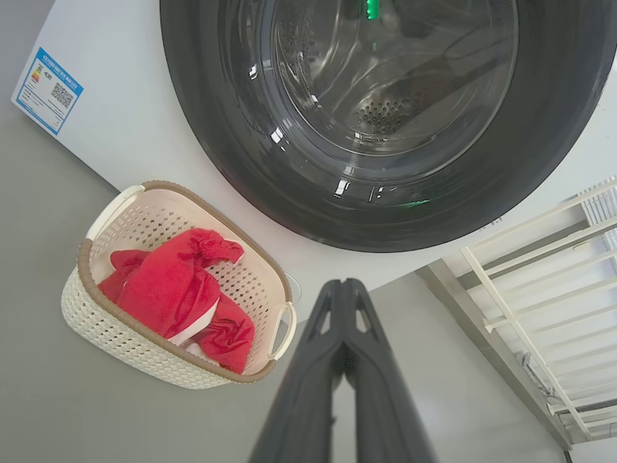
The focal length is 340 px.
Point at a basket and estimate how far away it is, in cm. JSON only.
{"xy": [154, 209], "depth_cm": 52.1}
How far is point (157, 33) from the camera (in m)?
0.403
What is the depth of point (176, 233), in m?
0.568
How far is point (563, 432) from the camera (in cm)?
250.4
